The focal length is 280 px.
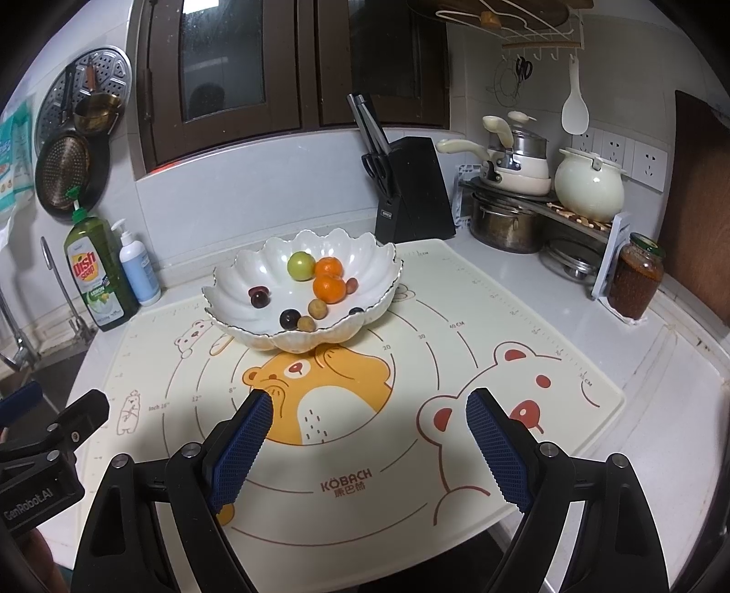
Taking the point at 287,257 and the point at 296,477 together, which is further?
the point at 287,257

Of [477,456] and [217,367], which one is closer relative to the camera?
[477,456]

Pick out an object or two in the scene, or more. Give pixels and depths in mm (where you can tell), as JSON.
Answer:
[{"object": "white scalloped bowl", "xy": [237, 278], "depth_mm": 424}, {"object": "knife block", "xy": [413, 192], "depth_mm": 512}, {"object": "bear-print mat", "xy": [365, 456], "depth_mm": 231}, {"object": "jar", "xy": [637, 276]}, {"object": "dish soap bottle", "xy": [98, 274]}, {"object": "green fruit", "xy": [300, 265], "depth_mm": 445}]

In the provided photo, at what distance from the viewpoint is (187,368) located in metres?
0.320

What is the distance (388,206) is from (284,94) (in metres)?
0.353

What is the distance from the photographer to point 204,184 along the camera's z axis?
1.466 ft

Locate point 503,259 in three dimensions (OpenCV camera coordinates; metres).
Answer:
(0.285, -0.115, 0.542)

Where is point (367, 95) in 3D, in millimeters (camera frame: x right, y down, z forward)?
(-3, -392, 395)

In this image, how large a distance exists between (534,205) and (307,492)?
0.585 m

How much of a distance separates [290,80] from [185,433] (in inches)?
26.34

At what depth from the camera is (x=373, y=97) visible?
0.530 m

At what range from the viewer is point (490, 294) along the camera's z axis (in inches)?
17.04

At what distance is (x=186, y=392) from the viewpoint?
0.287 metres

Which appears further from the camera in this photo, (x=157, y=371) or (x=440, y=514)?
(x=157, y=371)

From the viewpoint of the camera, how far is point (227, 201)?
0.489 metres

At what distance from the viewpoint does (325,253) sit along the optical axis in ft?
1.589

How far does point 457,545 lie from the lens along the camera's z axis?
15.7 cm
